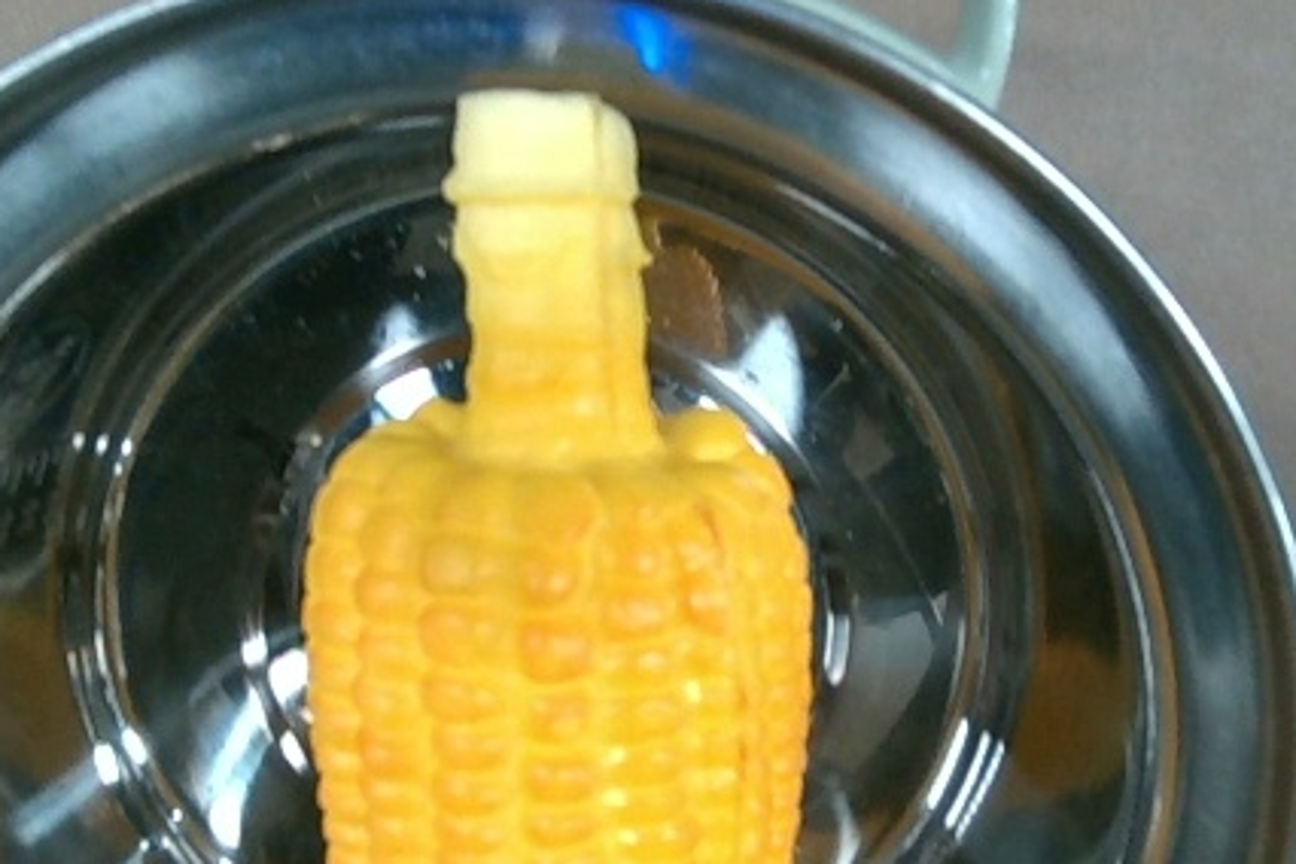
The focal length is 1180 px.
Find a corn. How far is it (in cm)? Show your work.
Location: (564, 746)
Edges: (308, 675), (813, 675)
Size in pixels = 813 − 308 = 505 px
Actual size ≈ 5.1 cm
Distance = focal length × actual size / size in pixels = 1180 × 5.1 / 505 = 11.9 cm
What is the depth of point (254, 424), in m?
0.198
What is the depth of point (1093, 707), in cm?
17.7
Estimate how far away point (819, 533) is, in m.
0.205
